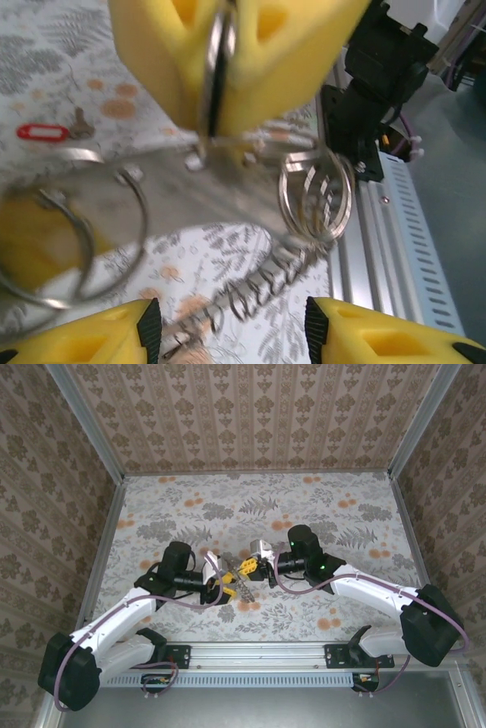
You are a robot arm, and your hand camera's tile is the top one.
1. Where is the key at (x=82, y=123) left-right relative to the gripper fingers, and how far?
a: 16.1cm right
b: 16.1cm left
b
2. fingertips to the key at (x=82, y=123), forward component along the gripper's pointing direction only?
a: 8.0cm
b: 27.7cm
c: 14.9cm
b
